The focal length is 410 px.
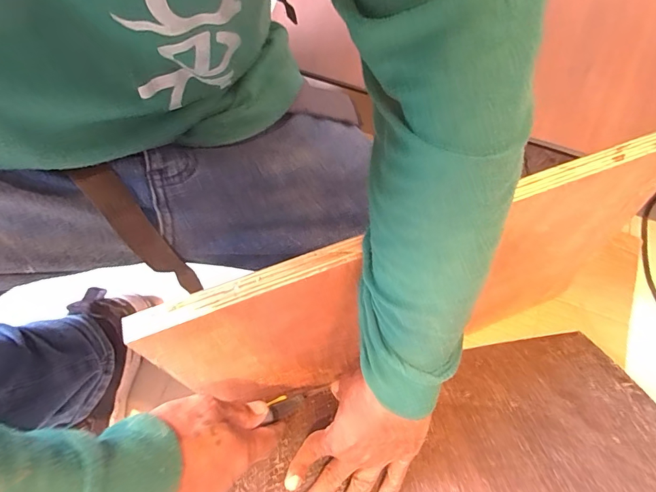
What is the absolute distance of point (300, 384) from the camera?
48.3cm

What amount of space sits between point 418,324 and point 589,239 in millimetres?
308

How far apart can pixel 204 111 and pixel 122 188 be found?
0.285ft

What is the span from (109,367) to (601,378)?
59.5 centimetres

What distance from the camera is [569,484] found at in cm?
39.4

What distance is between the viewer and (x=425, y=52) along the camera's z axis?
17.2 centimetres

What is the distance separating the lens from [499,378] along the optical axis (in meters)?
0.500

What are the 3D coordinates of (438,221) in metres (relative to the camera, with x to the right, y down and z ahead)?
(0.060, -0.013, 0.216)

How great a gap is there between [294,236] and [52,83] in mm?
214

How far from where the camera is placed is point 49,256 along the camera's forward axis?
291mm

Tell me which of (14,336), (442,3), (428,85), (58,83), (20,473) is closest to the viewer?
(442,3)

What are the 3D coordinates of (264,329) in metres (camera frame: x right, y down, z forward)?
(-0.052, 0.070, 0.341)

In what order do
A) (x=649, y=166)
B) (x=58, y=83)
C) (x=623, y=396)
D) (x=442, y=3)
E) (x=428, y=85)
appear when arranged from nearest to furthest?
(x=442, y=3), (x=428, y=85), (x=58, y=83), (x=649, y=166), (x=623, y=396)

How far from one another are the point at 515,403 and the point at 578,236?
0.677 feet

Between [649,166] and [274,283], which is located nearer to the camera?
[274,283]

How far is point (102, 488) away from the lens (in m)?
0.218

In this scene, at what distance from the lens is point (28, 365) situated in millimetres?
402

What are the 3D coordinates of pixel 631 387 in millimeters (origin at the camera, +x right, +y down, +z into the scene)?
(374, 174, 478)

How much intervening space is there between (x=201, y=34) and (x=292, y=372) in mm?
336

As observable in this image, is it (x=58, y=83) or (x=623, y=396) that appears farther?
(x=623, y=396)

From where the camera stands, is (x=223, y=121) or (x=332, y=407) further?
(x=332, y=407)

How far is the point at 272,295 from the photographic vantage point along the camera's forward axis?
0.976 feet

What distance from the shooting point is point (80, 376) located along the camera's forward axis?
16.63 inches
